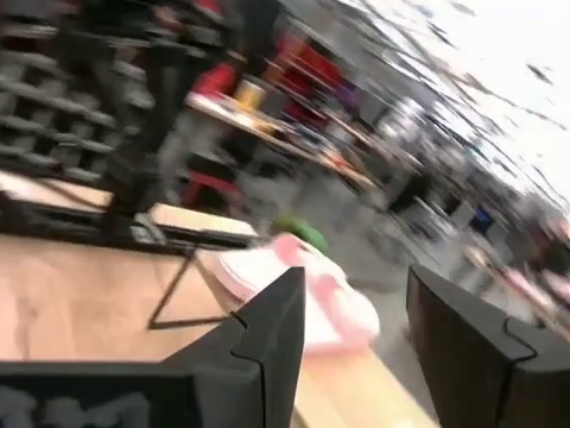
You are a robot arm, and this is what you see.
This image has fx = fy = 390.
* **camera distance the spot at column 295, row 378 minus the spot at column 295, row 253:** -48.7 cm
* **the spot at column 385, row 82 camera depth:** 505.6 cm
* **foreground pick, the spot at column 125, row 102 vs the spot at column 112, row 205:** The spot at column 125, row 102
